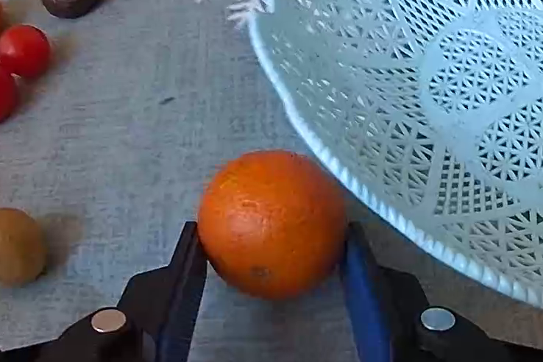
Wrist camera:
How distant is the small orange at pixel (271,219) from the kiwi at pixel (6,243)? Measured point to point, the kiwi at pixel (6,243) and the small orange at pixel (271,219) are 91 millimeters apart.
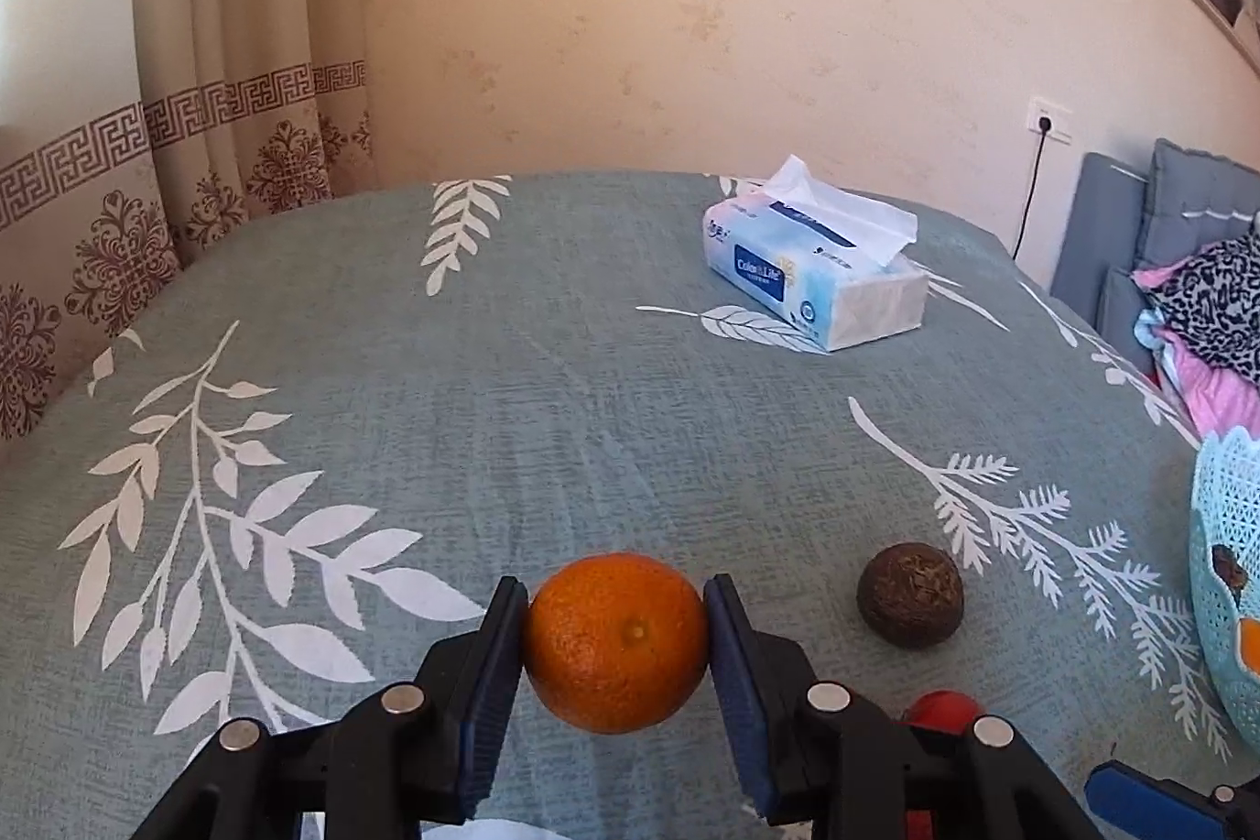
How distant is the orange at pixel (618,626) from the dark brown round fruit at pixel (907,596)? Measured point to point, the dark brown round fruit at pixel (907,596) and the orange at pixel (618,626) are 112 millimeters apart.
